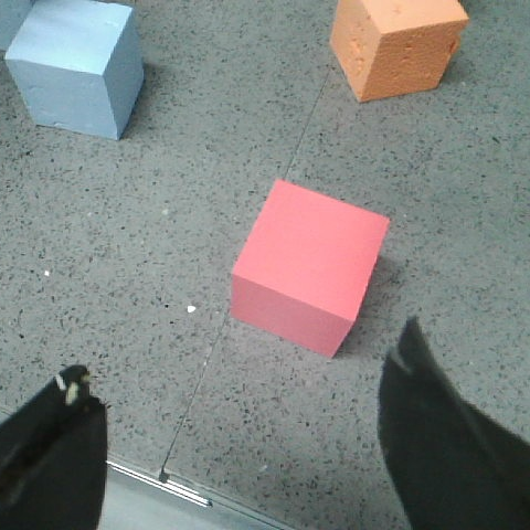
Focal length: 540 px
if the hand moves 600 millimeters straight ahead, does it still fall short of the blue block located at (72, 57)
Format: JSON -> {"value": false}
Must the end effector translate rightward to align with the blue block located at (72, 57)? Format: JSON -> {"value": false}
